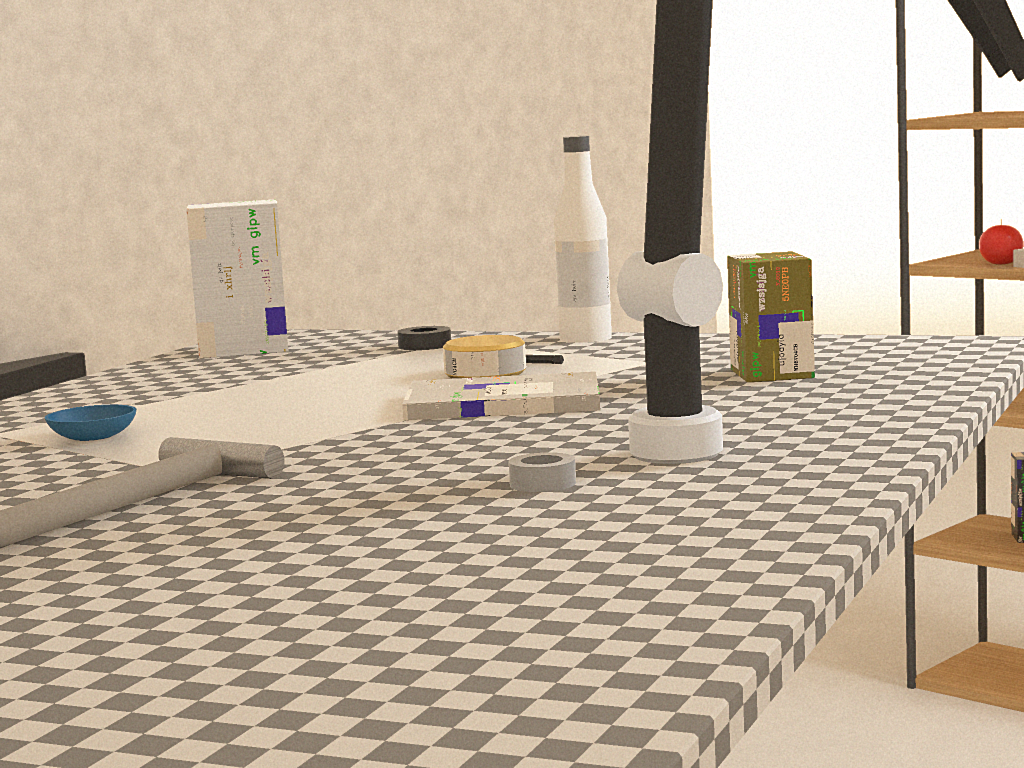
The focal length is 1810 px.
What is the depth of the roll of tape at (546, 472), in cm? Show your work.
Real size: about 5.0 cm
Opposite edges: (509, 472), (575, 472)
Size in pixels = 575 - 509 = 66 px
Depth = focal length * real size / size in pixels = 1810 * 5.0 / 66 = 137.1 cm
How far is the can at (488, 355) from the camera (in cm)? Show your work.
Real size: about 8.3 cm
Opposite edges: (444, 358), (525, 354)
Size in pixels = sqrt((525 - 444)^2 + (358 - 354)^2) = 81 px
Depth = focal length * real size / size in pixels = 1810 * 8.3 / 81 = 185.5 cm
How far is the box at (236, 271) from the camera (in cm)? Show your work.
Real size: about 17.5 cm
Opposite edges: (231, 202), (243, 354)
Size in pixels = sqrt((243 - 231)^2 + (354 - 202)^2) = 152 px
Depth = focal length * real size / size in pixels = 1810 * 17.5 / 152 = 208.4 cm
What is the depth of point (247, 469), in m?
1.443
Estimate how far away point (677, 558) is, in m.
1.153
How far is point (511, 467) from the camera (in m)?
1.364
